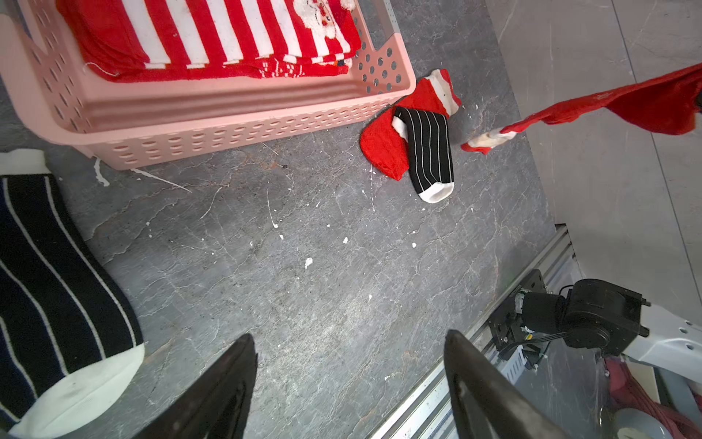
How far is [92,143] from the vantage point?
0.425ft

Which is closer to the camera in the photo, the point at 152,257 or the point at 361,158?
the point at 152,257

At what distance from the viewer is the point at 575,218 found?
0.623m

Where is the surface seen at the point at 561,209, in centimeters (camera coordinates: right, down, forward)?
(54.8, -0.1, 63.7)

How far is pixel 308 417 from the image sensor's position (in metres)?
0.242

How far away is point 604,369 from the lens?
605 millimetres

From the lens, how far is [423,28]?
0.440 meters

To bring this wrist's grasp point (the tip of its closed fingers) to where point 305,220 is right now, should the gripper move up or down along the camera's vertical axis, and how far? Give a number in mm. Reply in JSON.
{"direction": "up", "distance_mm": 40}

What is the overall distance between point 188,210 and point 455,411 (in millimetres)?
233

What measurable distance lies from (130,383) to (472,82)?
635mm

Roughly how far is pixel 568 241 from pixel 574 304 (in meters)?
0.351

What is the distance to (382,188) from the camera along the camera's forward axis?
33.6cm

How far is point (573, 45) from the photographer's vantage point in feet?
1.740

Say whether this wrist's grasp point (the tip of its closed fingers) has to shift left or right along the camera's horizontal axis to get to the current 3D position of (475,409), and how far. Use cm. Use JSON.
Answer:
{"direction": "right", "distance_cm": 4.0}

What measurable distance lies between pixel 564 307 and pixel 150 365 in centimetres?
53.0

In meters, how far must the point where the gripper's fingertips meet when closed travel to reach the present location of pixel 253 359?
0.038

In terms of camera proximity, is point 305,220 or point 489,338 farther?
point 489,338

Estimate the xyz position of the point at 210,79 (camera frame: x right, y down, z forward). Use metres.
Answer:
(-0.136, -0.118, 0.238)

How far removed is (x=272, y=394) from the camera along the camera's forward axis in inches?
9.02

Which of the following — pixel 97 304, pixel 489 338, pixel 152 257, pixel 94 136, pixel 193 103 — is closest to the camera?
pixel 94 136

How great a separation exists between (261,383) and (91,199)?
19.9 cm

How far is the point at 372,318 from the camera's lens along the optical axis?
296 millimetres

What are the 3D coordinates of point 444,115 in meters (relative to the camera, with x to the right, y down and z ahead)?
(0.145, -0.136, 0.380)

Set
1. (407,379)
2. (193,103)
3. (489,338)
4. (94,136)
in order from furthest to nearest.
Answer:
(489,338) → (407,379) → (193,103) → (94,136)

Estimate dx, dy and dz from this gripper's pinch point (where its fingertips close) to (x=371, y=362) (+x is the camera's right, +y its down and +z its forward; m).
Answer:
(0.025, 0.117, 0.191)

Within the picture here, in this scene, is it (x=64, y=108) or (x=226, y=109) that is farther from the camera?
(x=226, y=109)

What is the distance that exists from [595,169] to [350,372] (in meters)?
0.688
